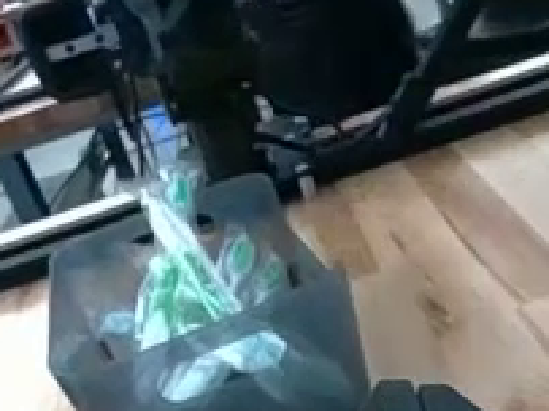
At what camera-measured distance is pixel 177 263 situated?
1.494ft

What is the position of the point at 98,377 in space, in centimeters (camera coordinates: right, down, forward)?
(-7.3, 7.2, 36.7)

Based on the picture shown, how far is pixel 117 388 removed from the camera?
370 mm

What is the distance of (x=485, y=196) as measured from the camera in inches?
21.34

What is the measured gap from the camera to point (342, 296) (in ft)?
1.27

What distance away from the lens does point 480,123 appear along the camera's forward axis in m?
0.66

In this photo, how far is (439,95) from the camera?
71.2cm

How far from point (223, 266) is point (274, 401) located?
4.98 inches

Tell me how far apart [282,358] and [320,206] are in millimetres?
242

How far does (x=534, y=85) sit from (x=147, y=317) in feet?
1.25

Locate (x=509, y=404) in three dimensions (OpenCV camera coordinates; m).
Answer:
(0.097, 0.082, 0.349)

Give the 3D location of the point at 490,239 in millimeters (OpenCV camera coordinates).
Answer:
(122, 19, 484)

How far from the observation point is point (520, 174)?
21.80 inches

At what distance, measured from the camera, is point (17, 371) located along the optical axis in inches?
21.24

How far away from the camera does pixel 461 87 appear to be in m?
0.73

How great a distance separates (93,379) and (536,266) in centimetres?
22.7
